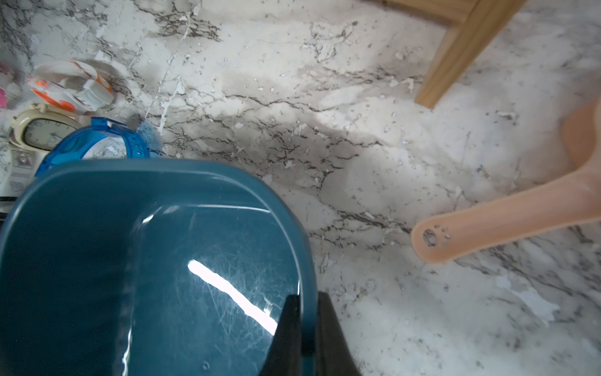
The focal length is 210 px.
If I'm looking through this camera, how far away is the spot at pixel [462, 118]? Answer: 13.6 cm
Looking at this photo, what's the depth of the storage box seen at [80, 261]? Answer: 12.7 cm
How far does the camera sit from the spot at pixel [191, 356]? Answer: 14.1 cm
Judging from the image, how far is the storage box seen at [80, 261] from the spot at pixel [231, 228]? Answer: 8.8 cm
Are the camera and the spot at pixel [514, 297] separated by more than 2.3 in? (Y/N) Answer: Y
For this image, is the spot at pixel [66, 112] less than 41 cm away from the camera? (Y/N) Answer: Y
